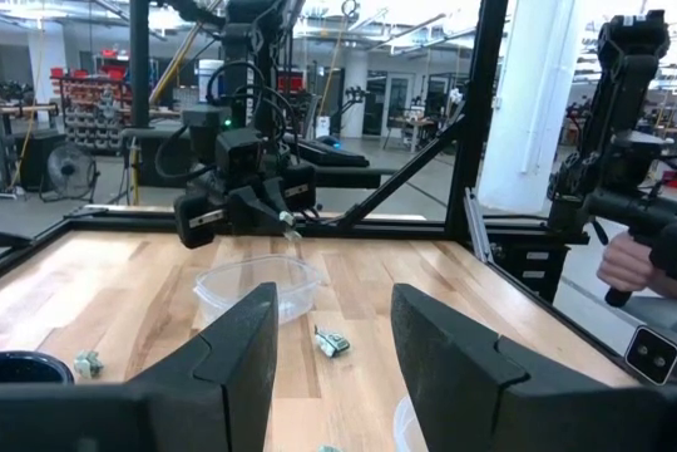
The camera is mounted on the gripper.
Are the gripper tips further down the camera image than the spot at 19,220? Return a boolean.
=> True.
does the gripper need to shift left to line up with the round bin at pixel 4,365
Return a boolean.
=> True
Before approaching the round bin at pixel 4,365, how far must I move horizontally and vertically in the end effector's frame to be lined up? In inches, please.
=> It's 8.2 inches left and 4.8 inches down.
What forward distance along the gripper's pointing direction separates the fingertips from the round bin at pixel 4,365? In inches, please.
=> Still 4.9 inches.
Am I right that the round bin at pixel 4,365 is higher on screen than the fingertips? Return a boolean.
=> False.
